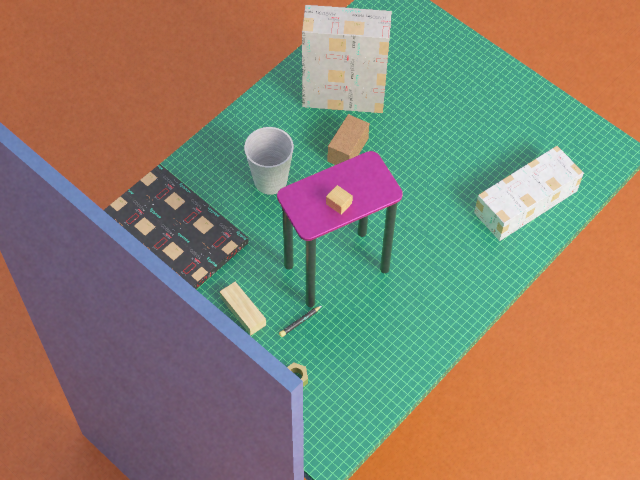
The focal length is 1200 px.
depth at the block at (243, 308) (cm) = 210
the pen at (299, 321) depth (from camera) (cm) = 211
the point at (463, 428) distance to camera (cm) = 283
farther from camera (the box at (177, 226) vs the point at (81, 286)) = box at (177, 226)
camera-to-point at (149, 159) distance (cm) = 320
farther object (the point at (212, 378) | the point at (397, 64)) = point at (397, 64)
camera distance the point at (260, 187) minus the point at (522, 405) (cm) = -62
